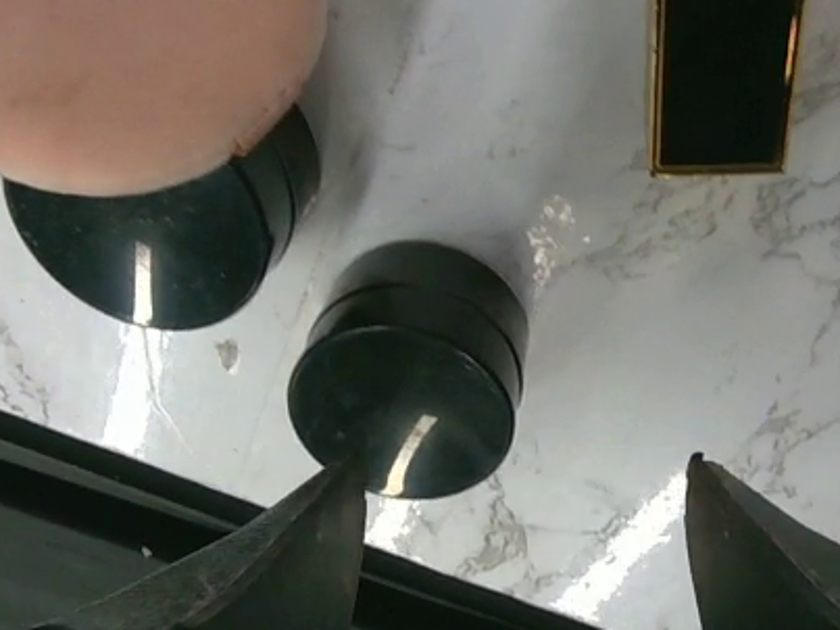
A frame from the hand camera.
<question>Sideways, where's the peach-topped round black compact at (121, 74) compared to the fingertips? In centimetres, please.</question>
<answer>Left: 5.7 cm</answer>
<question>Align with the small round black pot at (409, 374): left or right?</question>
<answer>Left</answer>
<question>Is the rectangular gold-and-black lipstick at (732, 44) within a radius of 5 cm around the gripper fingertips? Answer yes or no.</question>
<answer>No</answer>
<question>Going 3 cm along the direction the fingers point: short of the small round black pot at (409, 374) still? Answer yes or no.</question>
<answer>No</answer>
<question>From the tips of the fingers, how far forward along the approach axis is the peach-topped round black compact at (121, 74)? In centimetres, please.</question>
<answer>2.6 cm</answer>
